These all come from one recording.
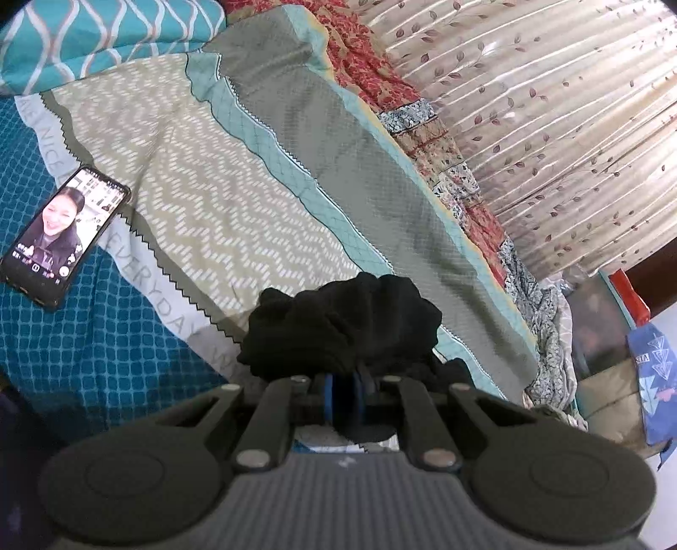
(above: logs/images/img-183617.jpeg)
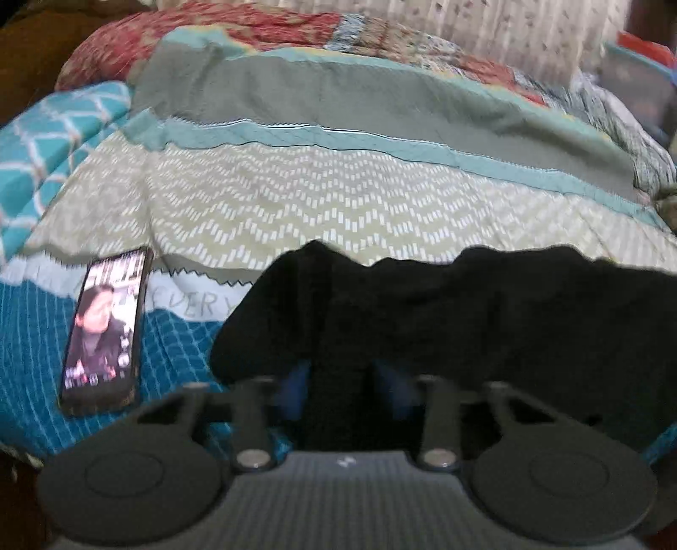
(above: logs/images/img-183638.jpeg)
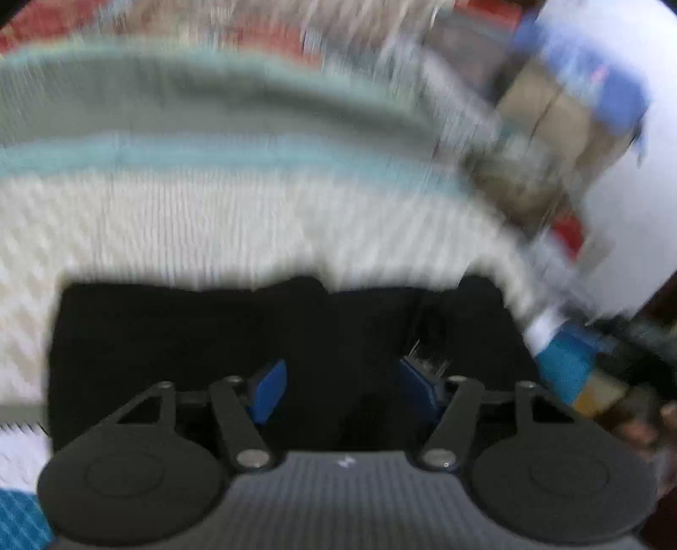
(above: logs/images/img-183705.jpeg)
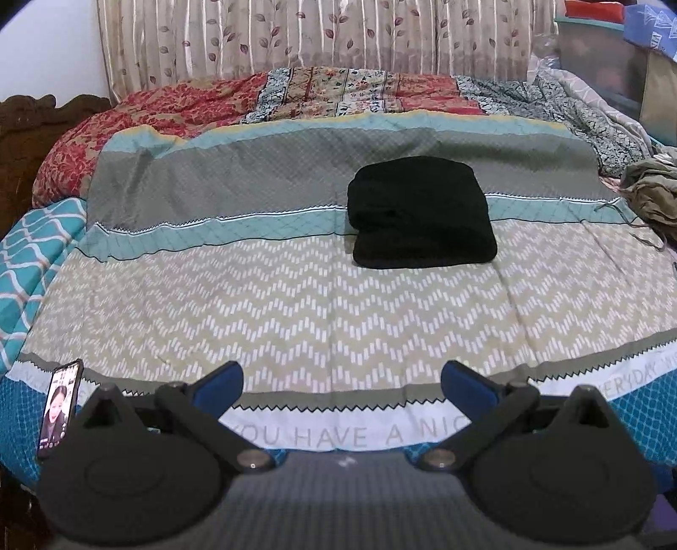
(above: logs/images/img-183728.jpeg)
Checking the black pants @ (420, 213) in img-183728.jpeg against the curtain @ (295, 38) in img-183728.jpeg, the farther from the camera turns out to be the curtain.
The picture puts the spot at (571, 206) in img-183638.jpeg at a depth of 40 cm.
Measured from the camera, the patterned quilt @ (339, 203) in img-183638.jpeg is 31 cm away.
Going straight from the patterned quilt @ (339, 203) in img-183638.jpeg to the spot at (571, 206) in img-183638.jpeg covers 39 cm.
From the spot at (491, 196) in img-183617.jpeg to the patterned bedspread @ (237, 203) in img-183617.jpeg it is 132 cm.
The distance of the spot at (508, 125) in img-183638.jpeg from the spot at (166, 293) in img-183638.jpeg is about 71 cm.
